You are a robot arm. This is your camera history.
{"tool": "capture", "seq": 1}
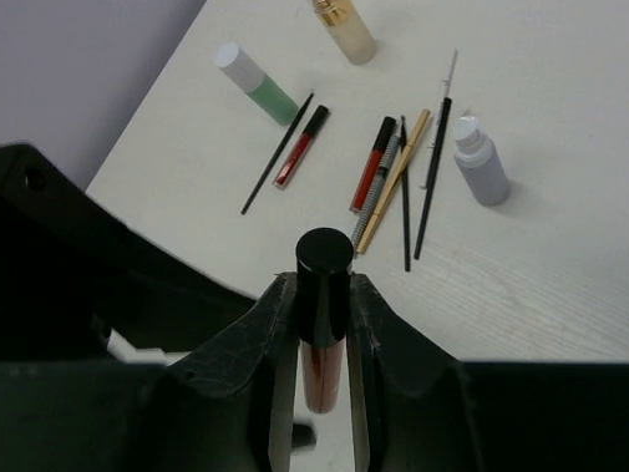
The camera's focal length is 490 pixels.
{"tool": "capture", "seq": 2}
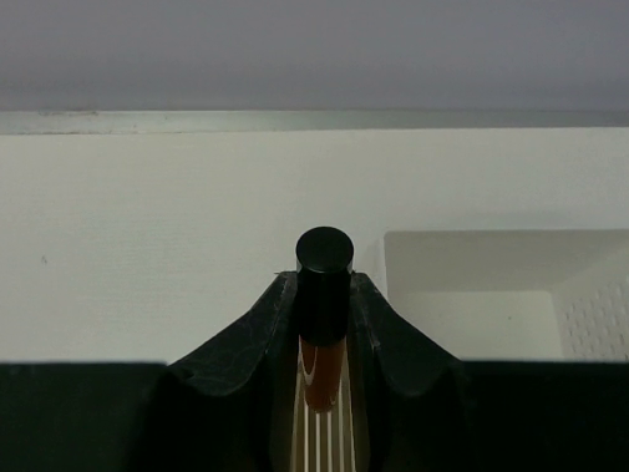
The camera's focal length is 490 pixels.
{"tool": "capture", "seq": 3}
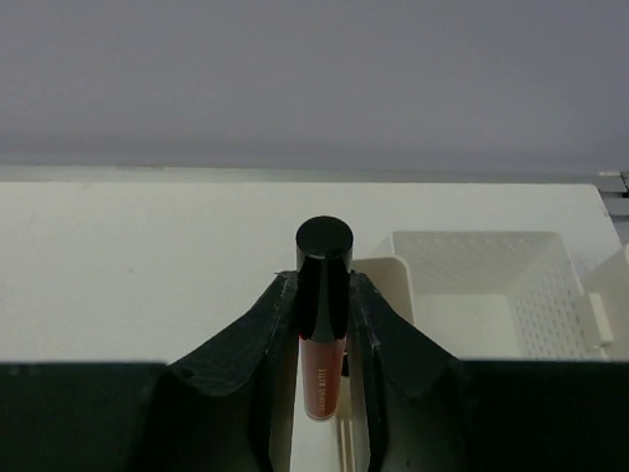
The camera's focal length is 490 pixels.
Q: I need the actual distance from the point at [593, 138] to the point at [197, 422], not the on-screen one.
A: Approximately 52.0 cm
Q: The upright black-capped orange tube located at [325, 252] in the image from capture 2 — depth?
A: Approximately 11.5 cm
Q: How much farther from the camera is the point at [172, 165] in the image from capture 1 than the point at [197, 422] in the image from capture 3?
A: 59.6 cm
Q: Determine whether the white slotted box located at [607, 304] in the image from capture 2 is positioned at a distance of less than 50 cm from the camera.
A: Yep
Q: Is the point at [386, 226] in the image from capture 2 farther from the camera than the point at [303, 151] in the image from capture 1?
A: Nope
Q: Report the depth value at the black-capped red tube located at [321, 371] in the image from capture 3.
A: Approximately 15.4 cm
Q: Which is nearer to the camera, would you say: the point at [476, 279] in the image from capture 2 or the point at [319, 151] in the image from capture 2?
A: The point at [476, 279] in the image from capture 2
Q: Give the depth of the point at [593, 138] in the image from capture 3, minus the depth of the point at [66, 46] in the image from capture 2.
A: 16.5 cm
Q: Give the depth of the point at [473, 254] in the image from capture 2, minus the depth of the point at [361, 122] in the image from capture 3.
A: -20.8 cm
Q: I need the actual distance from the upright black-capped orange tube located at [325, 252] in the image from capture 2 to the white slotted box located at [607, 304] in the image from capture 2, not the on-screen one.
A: Approximately 18.8 cm
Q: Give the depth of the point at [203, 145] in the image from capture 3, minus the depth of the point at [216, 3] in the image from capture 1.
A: -25.8 cm
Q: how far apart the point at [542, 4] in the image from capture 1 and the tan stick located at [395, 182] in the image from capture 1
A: Approximately 22.3 cm
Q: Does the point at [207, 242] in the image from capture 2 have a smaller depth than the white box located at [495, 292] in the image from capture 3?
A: Yep
